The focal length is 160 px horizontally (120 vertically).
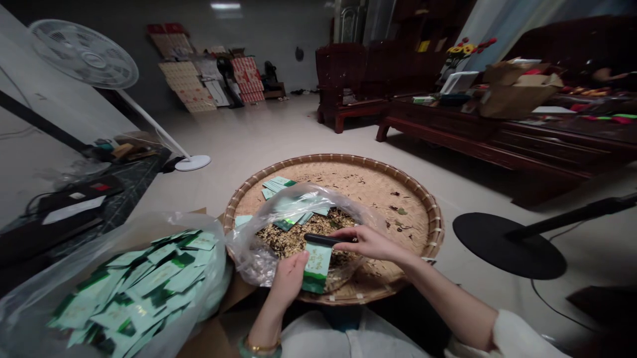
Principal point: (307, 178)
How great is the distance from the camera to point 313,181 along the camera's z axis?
2.230 feet

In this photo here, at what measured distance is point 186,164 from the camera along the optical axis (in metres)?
1.71

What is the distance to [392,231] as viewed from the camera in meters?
0.47

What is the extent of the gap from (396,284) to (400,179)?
0.44 m

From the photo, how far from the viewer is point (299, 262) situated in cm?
29.6

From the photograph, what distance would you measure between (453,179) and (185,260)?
191.4 centimetres

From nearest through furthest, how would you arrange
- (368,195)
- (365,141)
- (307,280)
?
(307,280) → (368,195) → (365,141)

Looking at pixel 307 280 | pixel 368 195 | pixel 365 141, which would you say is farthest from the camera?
pixel 365 141

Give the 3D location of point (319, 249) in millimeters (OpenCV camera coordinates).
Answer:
(25, 192, 318)

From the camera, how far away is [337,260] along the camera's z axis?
384 mm

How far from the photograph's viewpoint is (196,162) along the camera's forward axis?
1660mm

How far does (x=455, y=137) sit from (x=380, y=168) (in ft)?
3.26

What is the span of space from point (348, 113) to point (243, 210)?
180.6cm

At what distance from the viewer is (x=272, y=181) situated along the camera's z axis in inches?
28.28

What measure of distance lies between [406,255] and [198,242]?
1.842 ft

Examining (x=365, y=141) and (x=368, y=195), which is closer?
(x=368, y=195)

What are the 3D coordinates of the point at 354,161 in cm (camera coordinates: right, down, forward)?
(22.0, -10.6, 73.2)

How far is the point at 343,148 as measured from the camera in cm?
180.9

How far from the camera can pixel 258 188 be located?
0.71m

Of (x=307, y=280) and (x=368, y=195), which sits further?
(x=368, y=195)

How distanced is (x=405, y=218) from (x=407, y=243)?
0.10m

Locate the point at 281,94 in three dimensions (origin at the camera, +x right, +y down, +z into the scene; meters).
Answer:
(-0.735, -3.132, 4.370)
